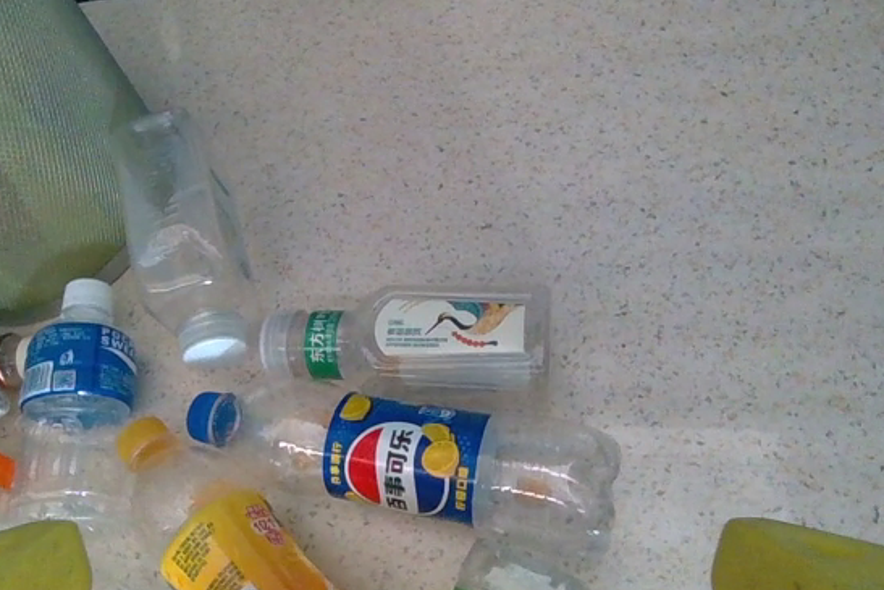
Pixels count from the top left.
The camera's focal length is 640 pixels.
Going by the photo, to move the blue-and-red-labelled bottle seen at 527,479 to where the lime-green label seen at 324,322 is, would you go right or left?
left
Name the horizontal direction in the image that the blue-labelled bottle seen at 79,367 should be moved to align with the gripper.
right
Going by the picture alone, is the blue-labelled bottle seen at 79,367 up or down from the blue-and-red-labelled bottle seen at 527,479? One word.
up
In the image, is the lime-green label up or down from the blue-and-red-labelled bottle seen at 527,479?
up
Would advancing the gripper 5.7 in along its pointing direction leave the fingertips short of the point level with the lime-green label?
yes
